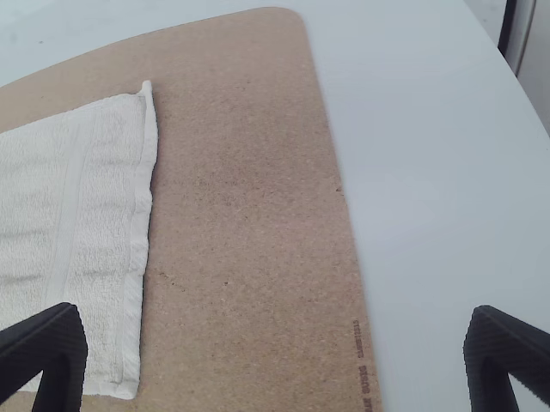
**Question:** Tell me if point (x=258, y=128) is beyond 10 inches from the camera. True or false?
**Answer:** True

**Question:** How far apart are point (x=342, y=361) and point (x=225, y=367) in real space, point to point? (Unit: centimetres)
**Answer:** About 7.1 centimetres

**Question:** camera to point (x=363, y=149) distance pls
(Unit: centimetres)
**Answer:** About 34.1 centimetres

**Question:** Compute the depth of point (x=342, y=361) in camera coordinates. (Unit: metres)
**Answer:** About 0.268 metres

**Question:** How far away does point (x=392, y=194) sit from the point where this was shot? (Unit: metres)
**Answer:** About 0.319 metres

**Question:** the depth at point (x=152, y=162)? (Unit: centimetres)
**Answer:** About 35.8 centimetres

